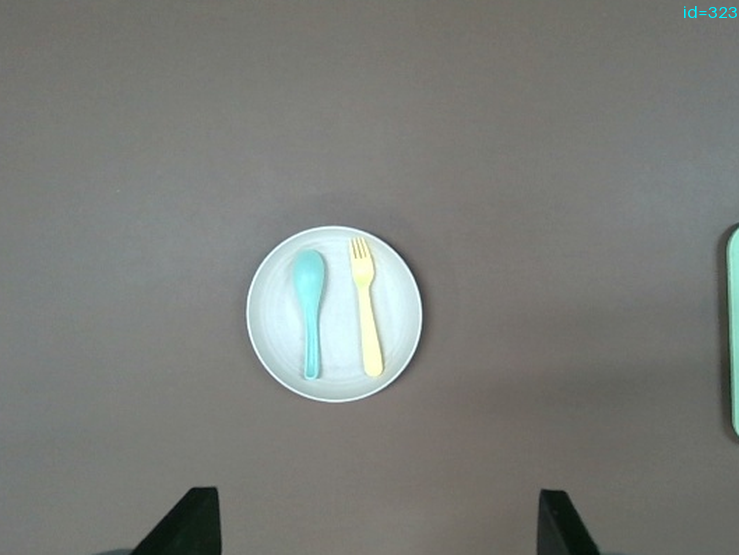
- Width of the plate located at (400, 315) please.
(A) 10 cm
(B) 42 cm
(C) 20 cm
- (C)
